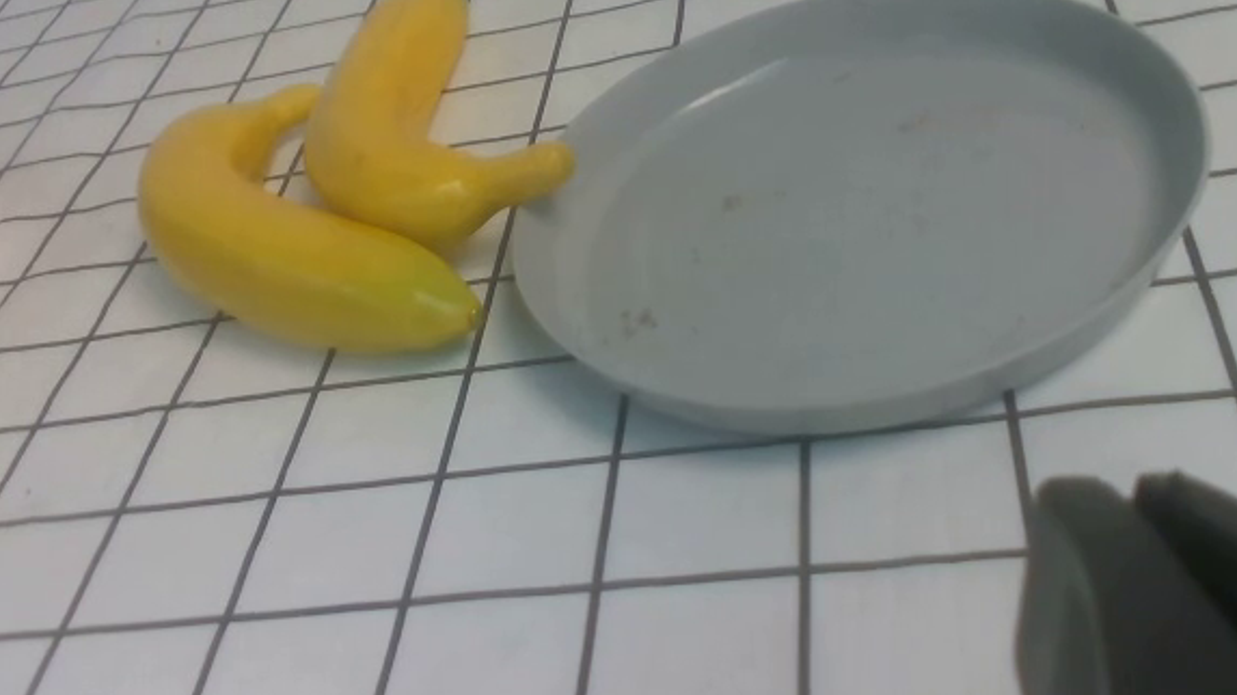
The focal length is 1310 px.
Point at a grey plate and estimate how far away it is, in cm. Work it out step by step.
Position in the image: (873, 212)
Edges: (514, 270), (1207, 150)
Size in pixels = sqrt((1207 - 514)^2 + (270 - 150)^2) = 703 px
True size: about 18.6 cm
Depth = focal length * true size / size in pixels = 1310 * 18.6 / 703 = 34.7 cm
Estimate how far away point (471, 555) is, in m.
0.324
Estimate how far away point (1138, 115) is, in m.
0.362
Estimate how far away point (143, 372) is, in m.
0.423
